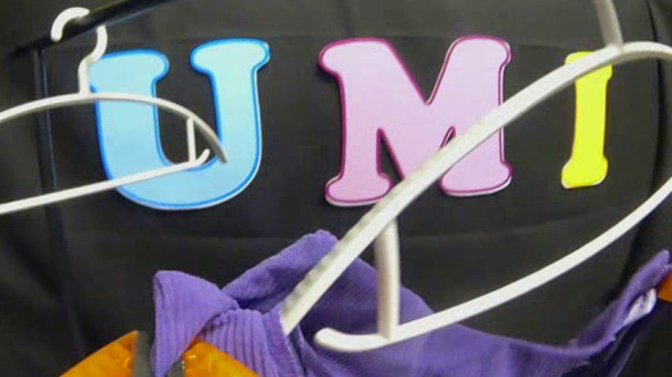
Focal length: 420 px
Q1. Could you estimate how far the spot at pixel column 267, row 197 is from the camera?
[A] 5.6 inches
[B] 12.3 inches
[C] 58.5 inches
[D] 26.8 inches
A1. D

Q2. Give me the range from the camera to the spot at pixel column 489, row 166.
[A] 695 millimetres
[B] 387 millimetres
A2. A

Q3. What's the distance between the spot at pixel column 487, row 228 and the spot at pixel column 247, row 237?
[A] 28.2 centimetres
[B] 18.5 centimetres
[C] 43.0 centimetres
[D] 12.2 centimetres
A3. C

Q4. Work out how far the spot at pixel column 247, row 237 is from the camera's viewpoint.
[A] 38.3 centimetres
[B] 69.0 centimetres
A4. B

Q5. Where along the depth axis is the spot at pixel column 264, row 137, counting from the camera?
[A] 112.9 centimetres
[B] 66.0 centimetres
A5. B

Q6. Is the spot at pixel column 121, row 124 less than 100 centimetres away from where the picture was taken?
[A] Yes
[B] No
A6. A

